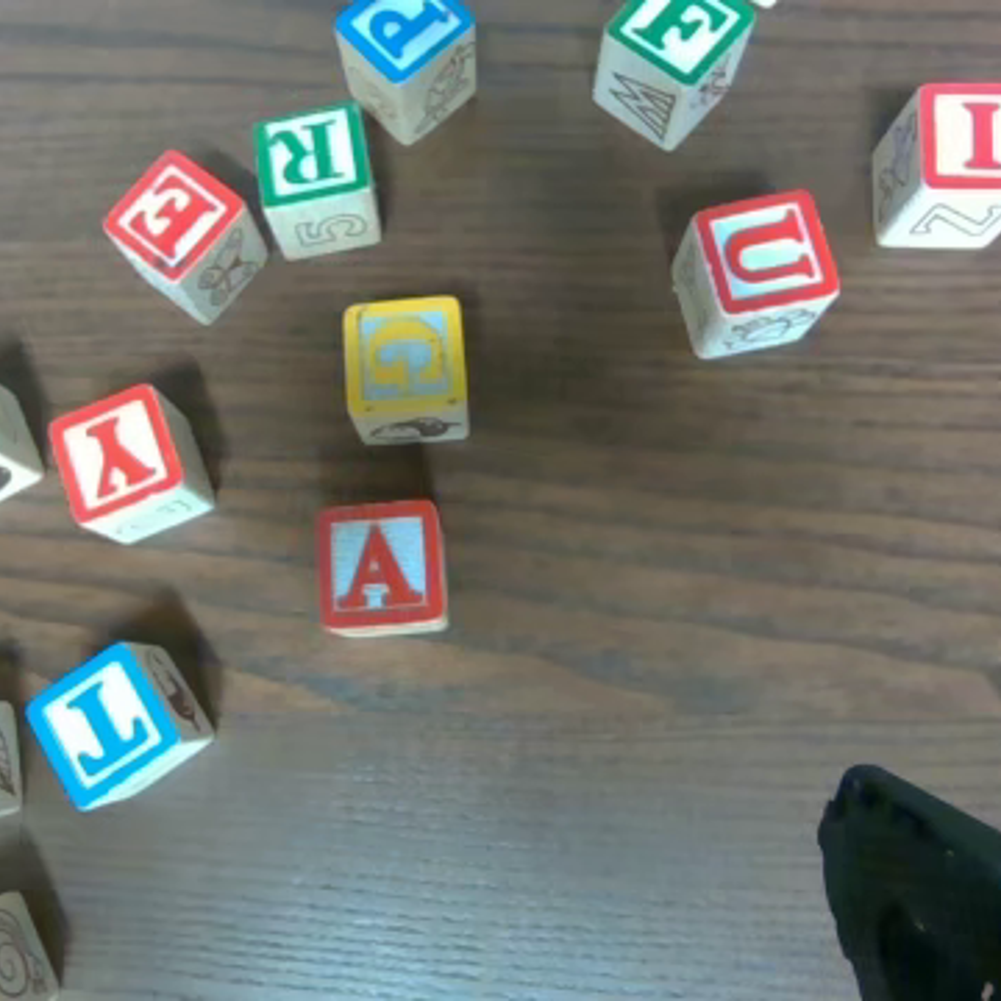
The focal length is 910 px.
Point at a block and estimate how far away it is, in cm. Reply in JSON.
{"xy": [966, 162], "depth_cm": 22.3}
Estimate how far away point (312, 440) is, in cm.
25.9
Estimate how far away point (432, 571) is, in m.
0.217
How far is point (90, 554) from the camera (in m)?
0.260
